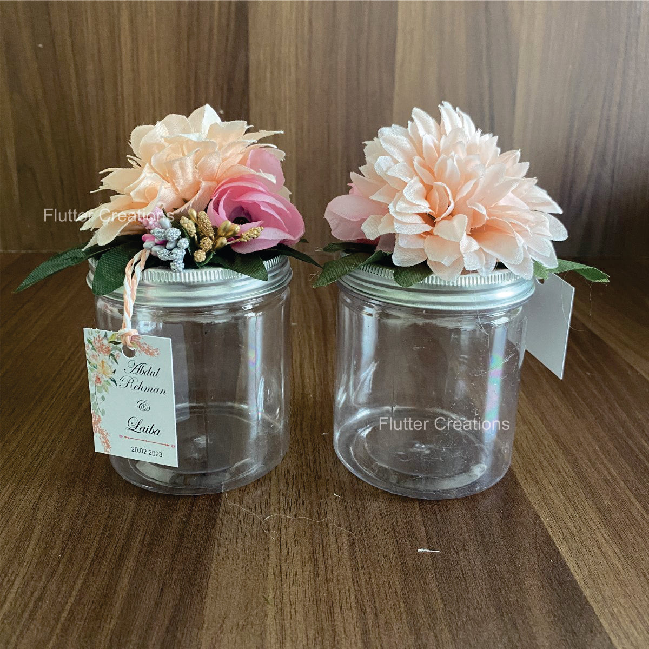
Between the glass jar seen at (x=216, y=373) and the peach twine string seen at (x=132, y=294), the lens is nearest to the peach twine string.
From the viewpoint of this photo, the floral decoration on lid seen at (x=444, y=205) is 332mm away.
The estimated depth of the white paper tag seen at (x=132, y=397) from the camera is 347mm.
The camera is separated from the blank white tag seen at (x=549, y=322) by 372mm.
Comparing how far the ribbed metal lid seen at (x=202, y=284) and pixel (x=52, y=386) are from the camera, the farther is pixel (x=52, y=386).
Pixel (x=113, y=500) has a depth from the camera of 357mm.
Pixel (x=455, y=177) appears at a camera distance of 330mm.
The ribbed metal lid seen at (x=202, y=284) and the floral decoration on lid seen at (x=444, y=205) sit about 85mm from each other.
